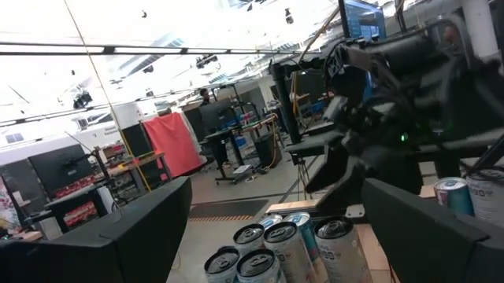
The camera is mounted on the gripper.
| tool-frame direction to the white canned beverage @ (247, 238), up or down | down |
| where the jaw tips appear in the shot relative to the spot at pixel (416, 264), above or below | above |
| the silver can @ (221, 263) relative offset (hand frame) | left 5.6 centimeters, down 22.4 centimeters and forward 18.0 centimeters |
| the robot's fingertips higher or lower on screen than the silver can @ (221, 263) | higher |
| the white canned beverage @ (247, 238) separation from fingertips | 32.3 centimeters |
